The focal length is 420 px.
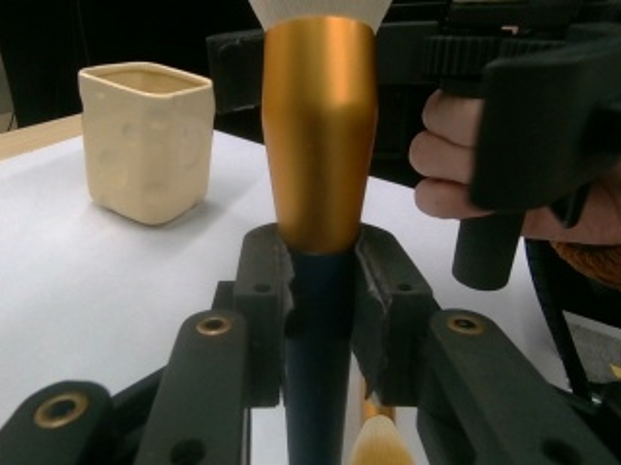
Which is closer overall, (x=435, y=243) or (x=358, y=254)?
(x=358, y=254)

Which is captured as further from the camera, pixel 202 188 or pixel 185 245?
pixel 202 188

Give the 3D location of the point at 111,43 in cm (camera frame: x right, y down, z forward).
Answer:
(-56.8, -54.0, 115.2)

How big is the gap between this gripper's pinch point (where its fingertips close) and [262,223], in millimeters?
263

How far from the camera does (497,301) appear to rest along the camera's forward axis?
34.8 centimetres

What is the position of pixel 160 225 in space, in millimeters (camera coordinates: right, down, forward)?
(-124, -6, 337)

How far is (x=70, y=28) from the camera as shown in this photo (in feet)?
3.73

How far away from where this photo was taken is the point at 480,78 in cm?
14.7

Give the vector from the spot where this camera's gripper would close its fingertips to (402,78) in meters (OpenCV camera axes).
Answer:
(0.031, -0.061, 0.034)

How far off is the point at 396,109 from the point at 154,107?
0.19 m

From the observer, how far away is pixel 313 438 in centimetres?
9.3

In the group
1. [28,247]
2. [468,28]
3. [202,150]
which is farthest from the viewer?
[202,150]

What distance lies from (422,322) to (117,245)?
0.936ft

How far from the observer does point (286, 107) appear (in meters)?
0.08

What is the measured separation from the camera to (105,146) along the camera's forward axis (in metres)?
0.30

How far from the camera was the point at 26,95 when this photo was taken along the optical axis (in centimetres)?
113.3

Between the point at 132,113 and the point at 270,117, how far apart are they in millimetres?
238

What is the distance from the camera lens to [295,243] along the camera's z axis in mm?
84

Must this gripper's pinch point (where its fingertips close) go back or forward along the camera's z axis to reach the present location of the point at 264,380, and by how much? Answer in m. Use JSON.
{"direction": "back", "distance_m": 0.044}

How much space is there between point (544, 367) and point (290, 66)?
0.968ft

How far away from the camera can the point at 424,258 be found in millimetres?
380

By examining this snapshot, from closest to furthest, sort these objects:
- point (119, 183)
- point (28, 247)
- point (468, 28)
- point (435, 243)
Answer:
point (468, 28), point (28, 247), point (119, 183), point (435, 243)

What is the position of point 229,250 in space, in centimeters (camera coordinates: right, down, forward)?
(-6.4, 1.4, 32.7)

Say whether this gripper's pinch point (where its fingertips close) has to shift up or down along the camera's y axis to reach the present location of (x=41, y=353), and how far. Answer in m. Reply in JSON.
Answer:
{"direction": "down", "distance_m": 0.057}

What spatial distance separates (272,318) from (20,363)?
0.675 ft

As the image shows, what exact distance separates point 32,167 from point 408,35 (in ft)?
1.23

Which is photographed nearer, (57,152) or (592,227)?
(592,227)
